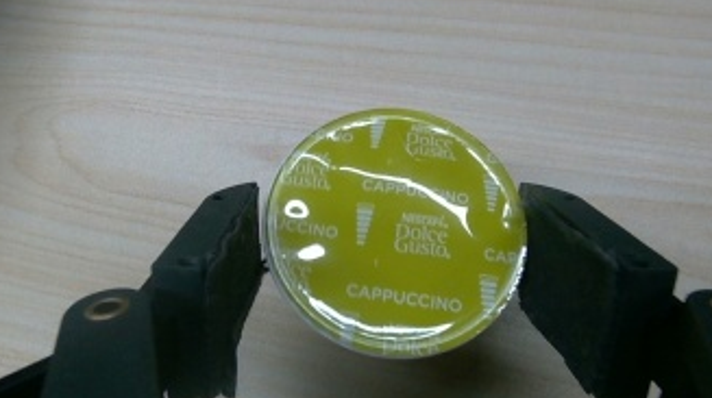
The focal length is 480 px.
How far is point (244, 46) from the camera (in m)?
0.162
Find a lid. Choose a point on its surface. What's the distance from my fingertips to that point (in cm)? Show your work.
Where the fingertips would meet: at (382, 212), depth ≈ 11.2 cm
Lid: at (395, 218), depth ≈ 8.2 cm
Ahead = object depth - fingertip depth = 8.2 - 11.2 = -3.0 cm
Right of the fingertips ≈ 0.0 cm
Down from the fingertips ≈ -0.1 cm
Distance = √(ahead² + right² + down²) = √((-3.0)² + 0.0² + (-0.1)²) = 3.0 cm
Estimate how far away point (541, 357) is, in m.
0.114
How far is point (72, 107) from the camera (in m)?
0.158
